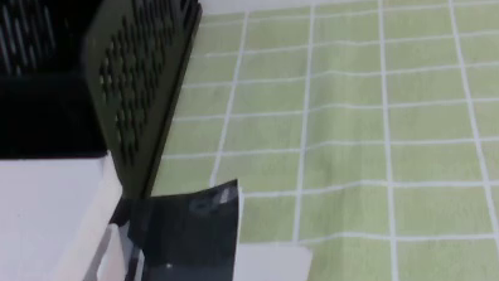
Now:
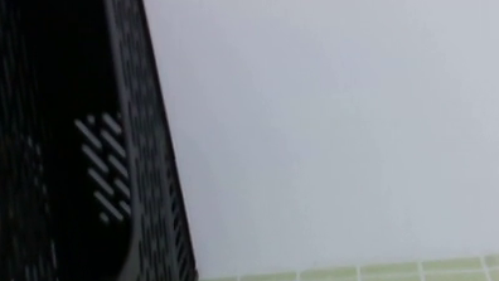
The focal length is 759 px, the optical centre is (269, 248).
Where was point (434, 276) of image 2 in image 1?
[463, 7]
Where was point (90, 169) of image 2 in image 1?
out of view
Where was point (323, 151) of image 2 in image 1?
out of view
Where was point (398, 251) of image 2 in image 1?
out of view
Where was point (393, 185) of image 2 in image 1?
out of view
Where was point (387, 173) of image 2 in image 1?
out of view
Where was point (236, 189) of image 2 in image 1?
out of view
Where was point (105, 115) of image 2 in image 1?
out of view
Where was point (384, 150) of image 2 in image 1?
out of view
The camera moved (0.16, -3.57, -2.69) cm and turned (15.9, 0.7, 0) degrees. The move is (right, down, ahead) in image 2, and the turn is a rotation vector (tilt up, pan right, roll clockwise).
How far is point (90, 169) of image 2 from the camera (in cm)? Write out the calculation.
Same point in image 1: out of view, so can't triangulate
Estimated depth ≈ 56.1 cm
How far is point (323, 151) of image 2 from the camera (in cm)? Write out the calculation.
Same point in image 1: out of view, so can't triangulate
Estimated depth ≈ 55.6 cm
